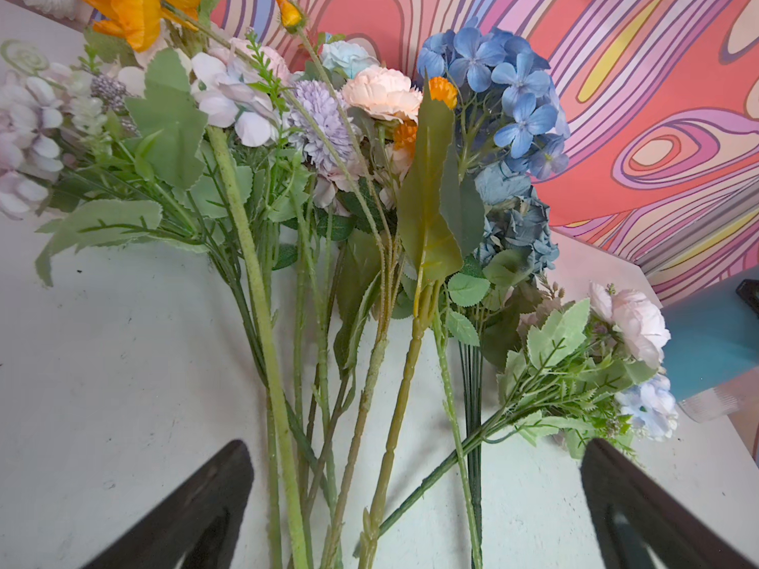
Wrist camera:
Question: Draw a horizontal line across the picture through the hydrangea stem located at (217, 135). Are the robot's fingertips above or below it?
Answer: Below.

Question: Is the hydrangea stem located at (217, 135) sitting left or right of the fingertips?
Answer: Left.

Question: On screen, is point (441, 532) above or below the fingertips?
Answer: Below.

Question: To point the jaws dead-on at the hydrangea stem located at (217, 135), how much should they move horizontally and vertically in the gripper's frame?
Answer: Left 12.0 centimetres, up 6.0 centimetres.

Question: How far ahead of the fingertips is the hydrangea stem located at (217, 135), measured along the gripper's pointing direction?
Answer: 16.2 centimetres.

